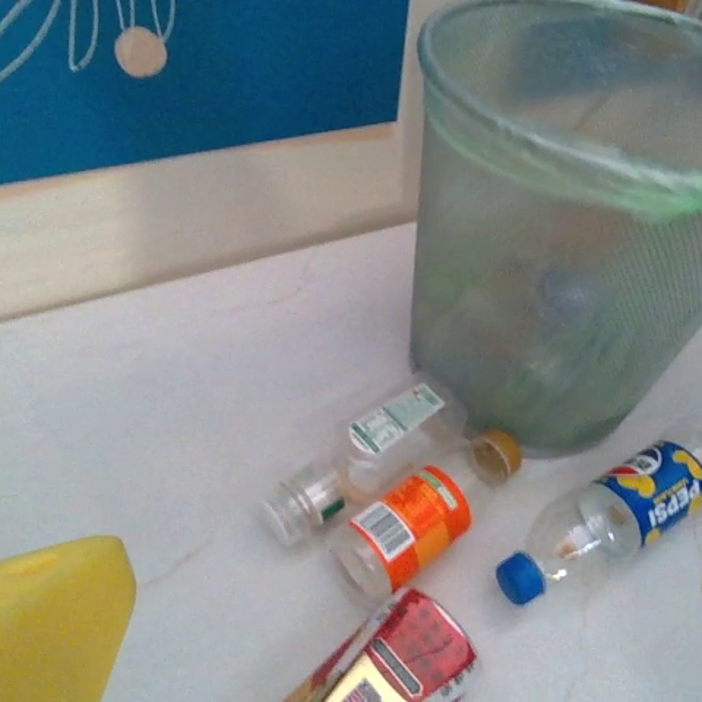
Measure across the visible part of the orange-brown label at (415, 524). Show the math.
Real span ≈ 5.0 cm
Edges: (392, 491), (437, 555)
Apparent span = √((437 − 392)² + (555 − 491)²) = 78 px
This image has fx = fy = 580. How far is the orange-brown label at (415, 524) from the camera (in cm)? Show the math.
Depth = focal length × real span ÷ apparent span = 580 × 5.0 ÷ 78 = 37.2 cm
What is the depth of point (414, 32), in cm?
52.2
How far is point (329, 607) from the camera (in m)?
0.384
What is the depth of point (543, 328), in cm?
36.5
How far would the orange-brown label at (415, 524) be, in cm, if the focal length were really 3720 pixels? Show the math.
Depth = focal length × real span ÷ apparent span = 3720 × 5.0 ÷ 78 = 238.5 cm
